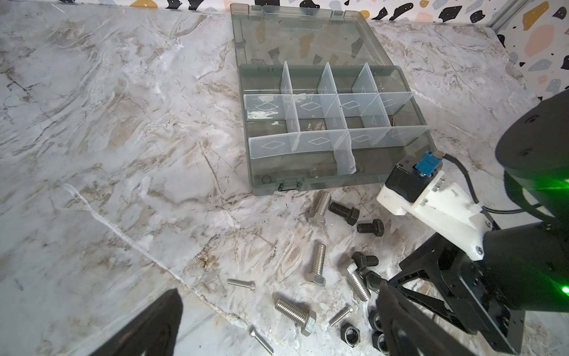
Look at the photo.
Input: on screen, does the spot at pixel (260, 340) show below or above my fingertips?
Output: The spot at pixel (260, 340) appears below the fingertips in the photo.
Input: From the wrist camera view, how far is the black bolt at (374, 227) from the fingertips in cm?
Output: It's 24.7 centimetres.
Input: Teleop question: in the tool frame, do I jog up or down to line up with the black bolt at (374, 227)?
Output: In the gripper's frame, pointing straight at the black bolt at (374, 227) requires the gripper to move down.
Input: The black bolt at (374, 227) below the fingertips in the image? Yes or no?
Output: No.
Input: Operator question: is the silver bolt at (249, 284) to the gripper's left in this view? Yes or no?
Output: Yes
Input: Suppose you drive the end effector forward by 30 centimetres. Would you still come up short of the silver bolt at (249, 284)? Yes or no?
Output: No
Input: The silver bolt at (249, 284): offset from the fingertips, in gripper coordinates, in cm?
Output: You'd move 3.7 centimetres to the left, 13.1 centimetres down and 11.7 centimetres forward.
